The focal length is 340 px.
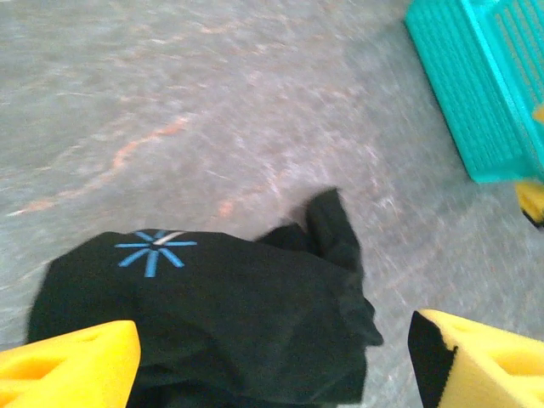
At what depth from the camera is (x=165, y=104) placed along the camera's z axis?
1.142 ft

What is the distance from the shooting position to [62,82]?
31.8 cm

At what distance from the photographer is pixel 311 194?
0.384 m

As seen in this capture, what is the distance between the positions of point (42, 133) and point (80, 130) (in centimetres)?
3.0

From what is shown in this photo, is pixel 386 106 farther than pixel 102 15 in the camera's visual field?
Yes

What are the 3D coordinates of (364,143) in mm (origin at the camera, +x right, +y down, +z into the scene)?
(124, -79, 430)

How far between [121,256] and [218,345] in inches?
3.59

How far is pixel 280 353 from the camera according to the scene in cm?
23.6

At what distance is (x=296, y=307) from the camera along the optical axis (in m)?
0.244

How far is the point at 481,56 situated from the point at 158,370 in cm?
47.9

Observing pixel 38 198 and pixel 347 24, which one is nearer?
pixel 38 198

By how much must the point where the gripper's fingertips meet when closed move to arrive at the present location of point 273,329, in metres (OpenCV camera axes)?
(0.003, 0.053, 0.142)

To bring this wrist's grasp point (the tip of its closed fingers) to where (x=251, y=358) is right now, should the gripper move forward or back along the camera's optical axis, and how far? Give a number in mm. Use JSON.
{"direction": "forward", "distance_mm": 134}

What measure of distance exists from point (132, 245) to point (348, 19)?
43.0 cm

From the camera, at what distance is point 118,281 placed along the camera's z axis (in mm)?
222

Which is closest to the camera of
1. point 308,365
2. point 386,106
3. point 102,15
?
point 308,365

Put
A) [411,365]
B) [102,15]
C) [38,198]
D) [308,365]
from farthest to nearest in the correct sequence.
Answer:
[411,365] → [102,15] → [38,198] → [308,365]

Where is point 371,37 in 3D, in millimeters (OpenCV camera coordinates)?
(150, -242, 480)

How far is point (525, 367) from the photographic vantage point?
0.230 feet

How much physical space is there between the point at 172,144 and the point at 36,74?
5.42 inches

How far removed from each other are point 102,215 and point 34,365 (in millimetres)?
254

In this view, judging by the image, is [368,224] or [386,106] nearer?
[368,224]

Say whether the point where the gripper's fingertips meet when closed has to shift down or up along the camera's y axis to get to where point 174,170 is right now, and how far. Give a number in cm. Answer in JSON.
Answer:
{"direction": "up", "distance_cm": 6.9}

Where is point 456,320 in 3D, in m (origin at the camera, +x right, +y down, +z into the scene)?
(0.047, 0.029, 0.083)

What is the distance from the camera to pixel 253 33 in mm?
409

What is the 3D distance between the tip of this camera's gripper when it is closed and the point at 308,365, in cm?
17.7

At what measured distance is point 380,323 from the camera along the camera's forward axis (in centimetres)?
37.7
